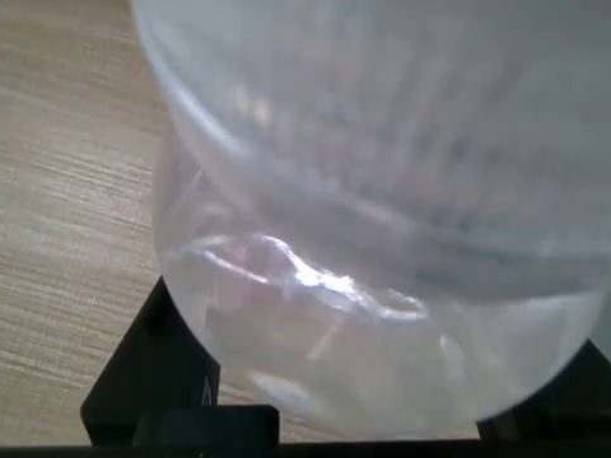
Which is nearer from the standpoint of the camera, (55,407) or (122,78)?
(55,407)

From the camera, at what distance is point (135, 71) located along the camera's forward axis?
0.855ft

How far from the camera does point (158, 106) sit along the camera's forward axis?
0.250 meters

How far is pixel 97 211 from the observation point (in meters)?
0.233

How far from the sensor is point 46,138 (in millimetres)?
245

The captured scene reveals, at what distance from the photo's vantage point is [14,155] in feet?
0.788

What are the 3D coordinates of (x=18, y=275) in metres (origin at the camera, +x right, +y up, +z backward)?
(-0.157, -0.025, -0.220)

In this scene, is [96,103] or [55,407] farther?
[96,103]

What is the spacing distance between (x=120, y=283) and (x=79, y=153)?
0.279ft

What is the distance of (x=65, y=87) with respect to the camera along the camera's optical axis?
0.256 metres

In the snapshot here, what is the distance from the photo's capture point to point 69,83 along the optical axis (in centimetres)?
25.7

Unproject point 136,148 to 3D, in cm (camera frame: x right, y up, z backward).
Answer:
(-10.2, 4.9, -24.6)

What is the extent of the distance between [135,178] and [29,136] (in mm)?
72

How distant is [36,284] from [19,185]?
0.062m

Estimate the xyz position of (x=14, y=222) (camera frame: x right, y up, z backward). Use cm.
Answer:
(-16.5, 0.4, -22.9)

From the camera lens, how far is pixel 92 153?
0.243m

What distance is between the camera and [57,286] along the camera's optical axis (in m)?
0.220

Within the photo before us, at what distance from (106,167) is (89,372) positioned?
11.5 cm

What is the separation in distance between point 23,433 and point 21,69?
0.711ft
